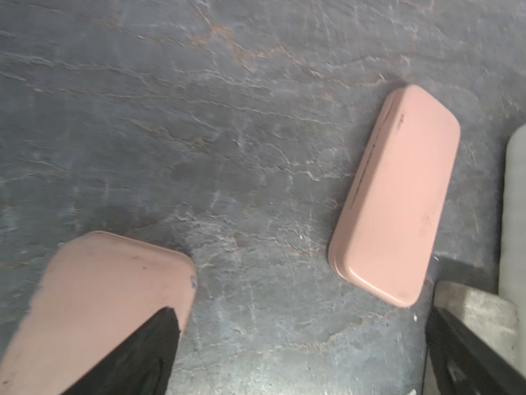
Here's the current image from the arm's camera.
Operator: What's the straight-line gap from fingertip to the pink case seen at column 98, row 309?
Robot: 10.5 centimeters
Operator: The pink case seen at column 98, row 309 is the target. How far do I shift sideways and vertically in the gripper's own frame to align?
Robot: 9.8 centimeters left, then 2.9 centimeters down
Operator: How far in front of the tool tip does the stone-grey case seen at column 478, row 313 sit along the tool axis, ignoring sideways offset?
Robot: 8.0 centimeters
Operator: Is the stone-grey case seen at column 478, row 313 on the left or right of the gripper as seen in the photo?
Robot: right
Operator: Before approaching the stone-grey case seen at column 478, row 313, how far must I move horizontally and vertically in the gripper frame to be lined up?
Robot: 13.9 centimeters right, then 10.9 centimeters down
